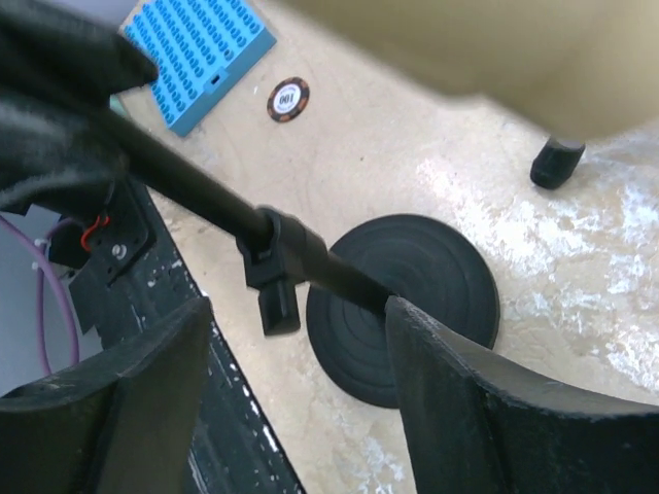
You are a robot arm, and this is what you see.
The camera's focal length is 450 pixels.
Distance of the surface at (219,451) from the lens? Maybe 0.300 m.
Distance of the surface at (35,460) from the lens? Maybe 0.052 m.
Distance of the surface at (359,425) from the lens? Maybe 0.264 m.
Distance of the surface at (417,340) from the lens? Maybe 0.114 m.
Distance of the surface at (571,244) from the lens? Maybe 0.240 m.
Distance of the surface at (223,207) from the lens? Maybe 0.128 m.
